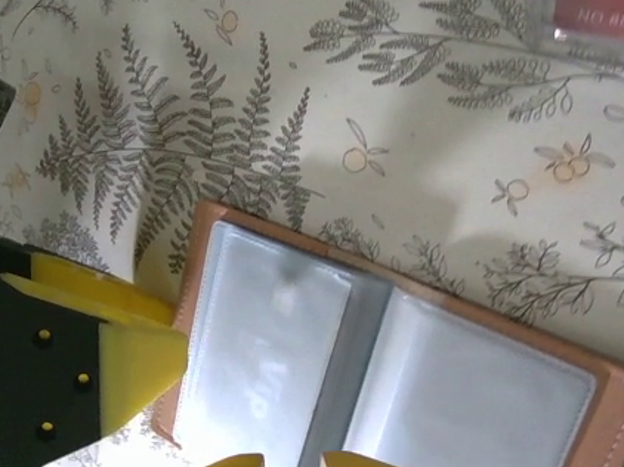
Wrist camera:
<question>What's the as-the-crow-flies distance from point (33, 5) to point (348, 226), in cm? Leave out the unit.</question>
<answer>19.9</answer>
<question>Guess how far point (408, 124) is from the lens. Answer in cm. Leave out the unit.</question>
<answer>18.1</answer>
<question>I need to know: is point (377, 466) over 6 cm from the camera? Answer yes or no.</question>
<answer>Yes</answer>
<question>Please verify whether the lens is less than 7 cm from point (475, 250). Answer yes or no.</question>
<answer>No</answer>
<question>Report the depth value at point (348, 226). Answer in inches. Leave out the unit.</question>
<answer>7.7</answer>
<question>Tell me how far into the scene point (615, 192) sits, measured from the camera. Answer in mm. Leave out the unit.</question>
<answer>153</answer>
